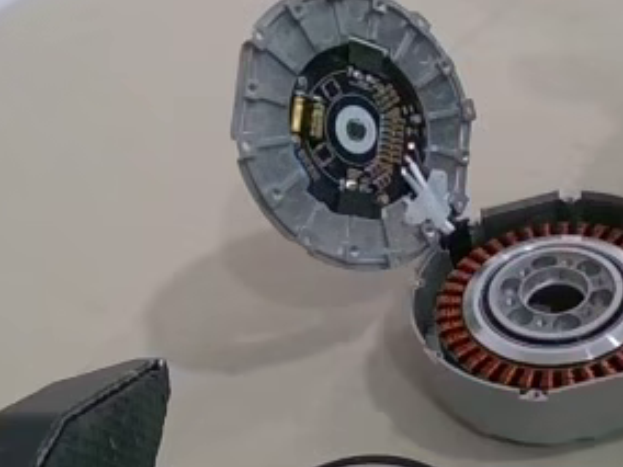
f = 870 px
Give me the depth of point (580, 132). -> Point (580, 132) sits about 34.7 centimeters away.
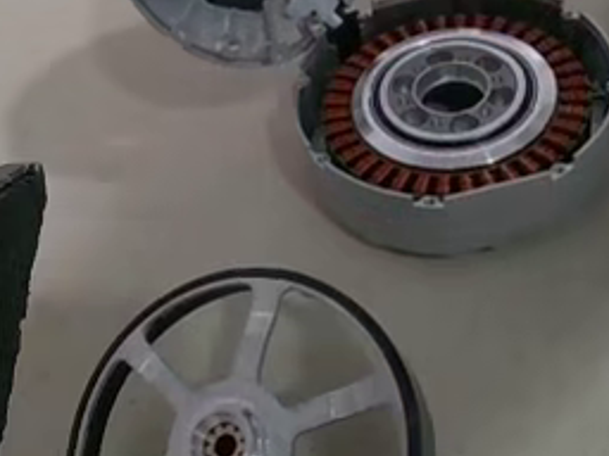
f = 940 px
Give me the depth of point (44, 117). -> Point (44, 117) sits about 31.6 centimeters away.
